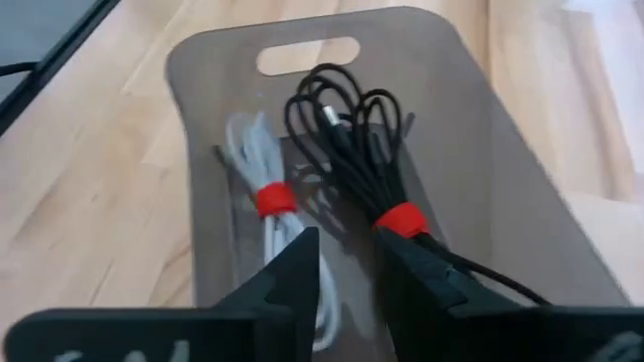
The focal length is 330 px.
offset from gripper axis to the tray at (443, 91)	Right 6cm and up 4cm
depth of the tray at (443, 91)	18cm
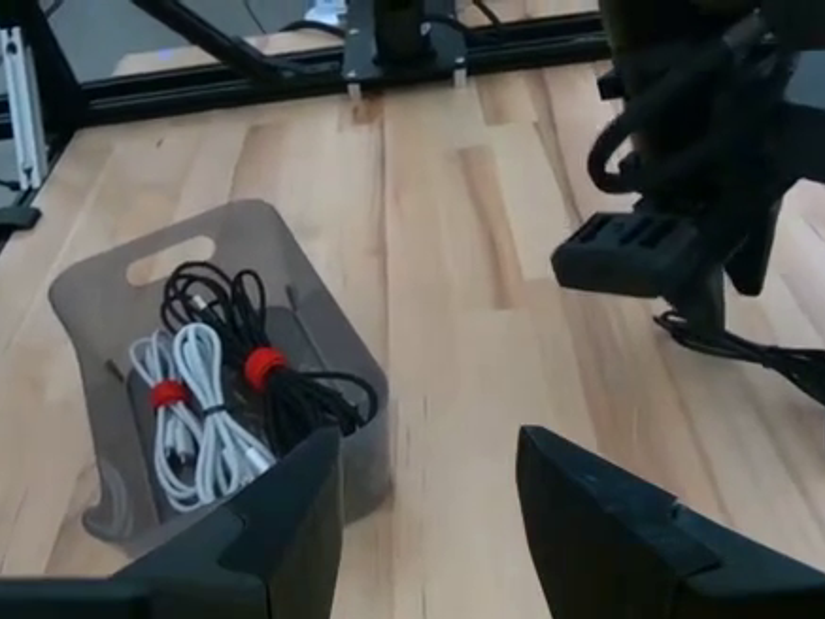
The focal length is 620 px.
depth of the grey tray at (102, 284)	36cm
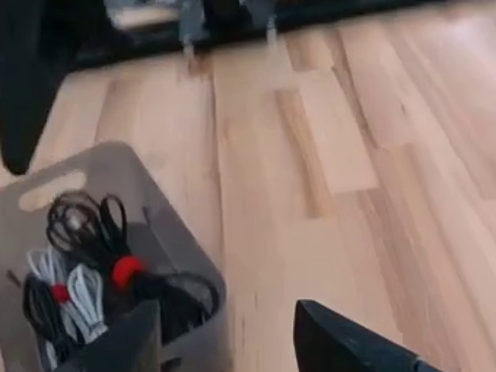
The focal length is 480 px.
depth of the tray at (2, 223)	37cm
